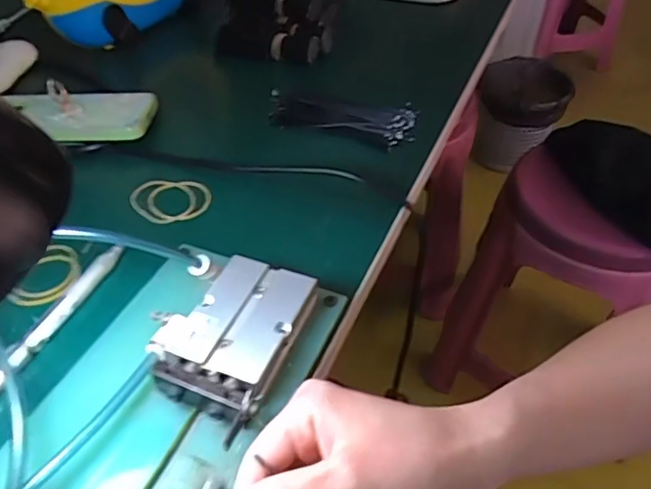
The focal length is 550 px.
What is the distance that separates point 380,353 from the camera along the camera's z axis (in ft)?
3.935

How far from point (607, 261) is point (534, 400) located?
1.984 ft

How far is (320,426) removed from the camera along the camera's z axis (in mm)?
244

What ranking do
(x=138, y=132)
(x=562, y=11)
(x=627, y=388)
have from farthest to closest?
(x=562, y=11), (x=138, y=132), (x=627, y=388)

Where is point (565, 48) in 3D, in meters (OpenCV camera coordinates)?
(0.859, -0.705, 2.036)

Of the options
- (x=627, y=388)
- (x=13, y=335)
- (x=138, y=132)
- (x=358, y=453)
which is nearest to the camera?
(x=358, y=453)

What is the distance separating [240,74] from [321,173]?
0.801ft

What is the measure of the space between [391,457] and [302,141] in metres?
0.301

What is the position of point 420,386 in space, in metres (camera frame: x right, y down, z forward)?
(0.187, 0.281, 1.103)

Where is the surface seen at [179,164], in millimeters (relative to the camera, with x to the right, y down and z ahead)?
(-122, -66, 452)

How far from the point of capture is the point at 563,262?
822 mm

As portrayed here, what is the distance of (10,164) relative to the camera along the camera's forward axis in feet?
0.557

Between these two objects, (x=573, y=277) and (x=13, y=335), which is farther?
(x=573, y=277)

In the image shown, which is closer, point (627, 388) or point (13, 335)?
point (627, 388)

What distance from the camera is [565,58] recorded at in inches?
80.84

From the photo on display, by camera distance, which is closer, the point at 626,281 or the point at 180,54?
the point at 180,54

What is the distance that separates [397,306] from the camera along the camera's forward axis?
124.2 cm

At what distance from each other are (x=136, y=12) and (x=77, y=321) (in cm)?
40.7

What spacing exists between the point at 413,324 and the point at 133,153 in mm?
901

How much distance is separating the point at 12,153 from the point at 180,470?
16.3 cm

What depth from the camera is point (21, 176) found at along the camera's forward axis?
0.171 m

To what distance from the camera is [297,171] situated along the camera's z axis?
0.413 metres

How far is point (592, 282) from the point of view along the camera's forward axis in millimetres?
833
